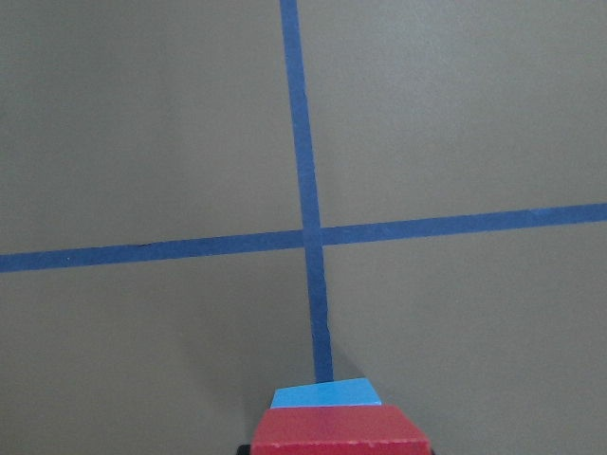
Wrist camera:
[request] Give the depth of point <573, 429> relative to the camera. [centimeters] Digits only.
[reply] 23.0
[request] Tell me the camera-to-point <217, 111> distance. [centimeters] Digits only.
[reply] 25.2
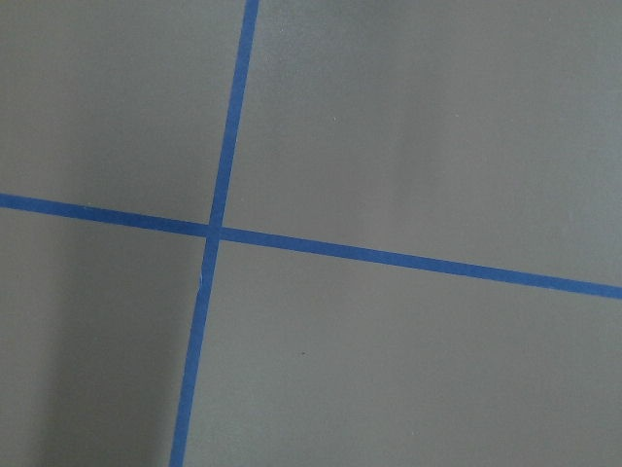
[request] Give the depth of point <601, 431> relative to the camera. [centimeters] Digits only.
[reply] 37.4
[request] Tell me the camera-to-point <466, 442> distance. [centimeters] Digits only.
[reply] 36.1
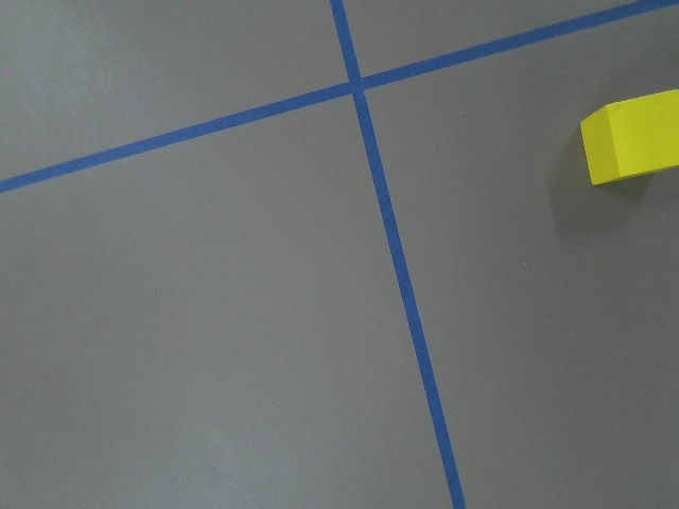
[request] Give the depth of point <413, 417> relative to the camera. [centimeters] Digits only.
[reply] 40.9
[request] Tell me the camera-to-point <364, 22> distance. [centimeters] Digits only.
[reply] 40.1
